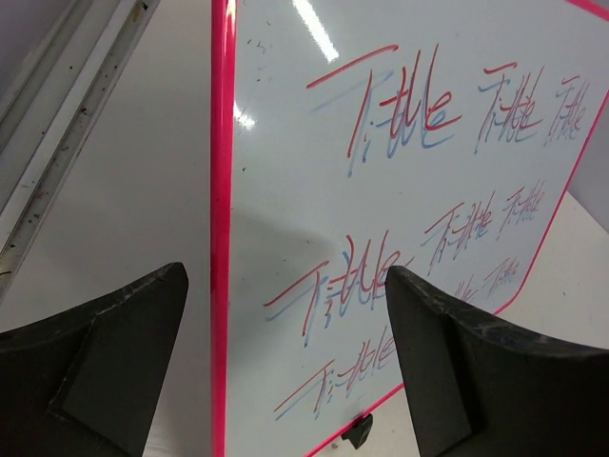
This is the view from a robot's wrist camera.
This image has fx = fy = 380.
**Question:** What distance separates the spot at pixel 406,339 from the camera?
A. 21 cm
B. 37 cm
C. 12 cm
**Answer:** C

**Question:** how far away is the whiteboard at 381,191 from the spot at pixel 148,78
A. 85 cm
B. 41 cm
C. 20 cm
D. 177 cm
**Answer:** C

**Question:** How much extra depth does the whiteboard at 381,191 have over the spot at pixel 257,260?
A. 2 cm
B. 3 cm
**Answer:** B

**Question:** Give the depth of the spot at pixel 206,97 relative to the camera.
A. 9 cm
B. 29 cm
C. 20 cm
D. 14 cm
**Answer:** B

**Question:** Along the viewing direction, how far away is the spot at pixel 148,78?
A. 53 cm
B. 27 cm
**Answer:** B

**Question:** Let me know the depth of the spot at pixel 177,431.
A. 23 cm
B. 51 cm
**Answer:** A

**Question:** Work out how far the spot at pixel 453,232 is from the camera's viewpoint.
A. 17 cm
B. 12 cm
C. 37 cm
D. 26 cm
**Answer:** D

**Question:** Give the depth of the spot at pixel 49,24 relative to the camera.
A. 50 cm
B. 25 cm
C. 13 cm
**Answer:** B

